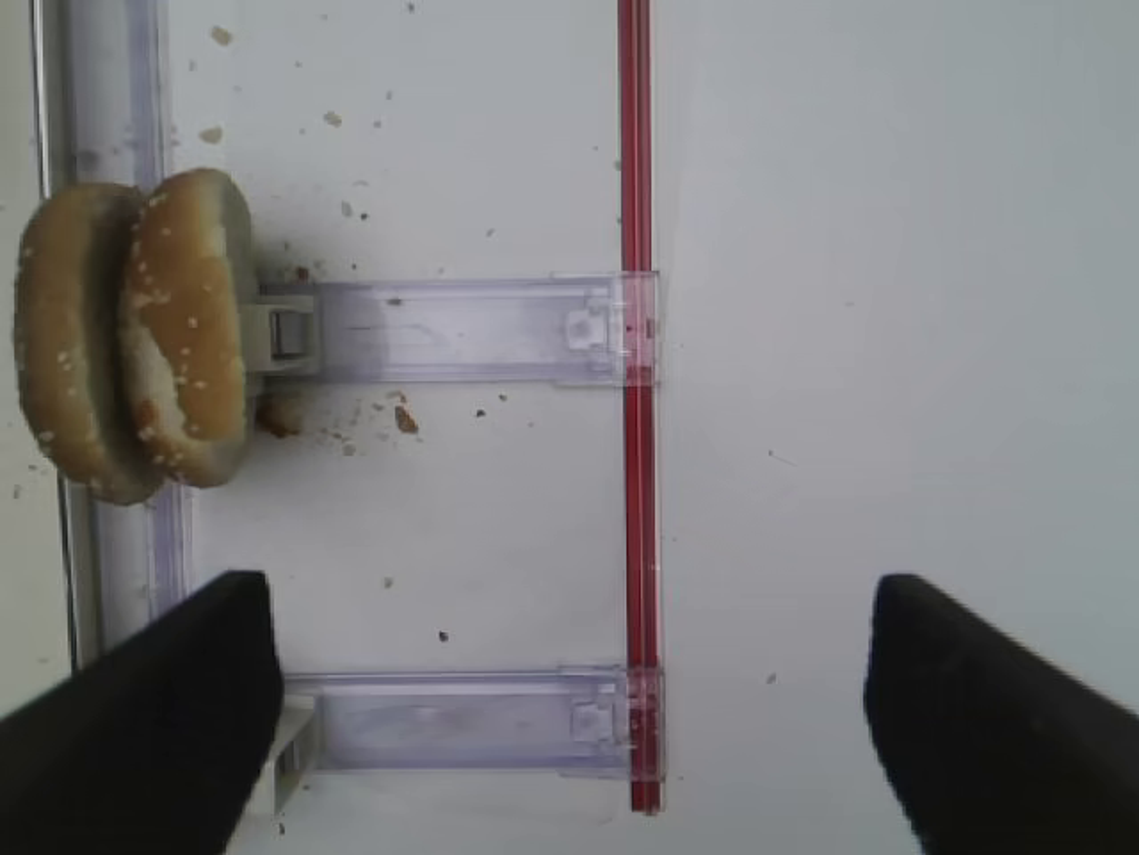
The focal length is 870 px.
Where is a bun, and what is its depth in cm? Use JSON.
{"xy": [77, 239], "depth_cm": 21.1}
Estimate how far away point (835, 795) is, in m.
0.306
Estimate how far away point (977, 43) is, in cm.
28.6
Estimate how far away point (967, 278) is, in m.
0.291
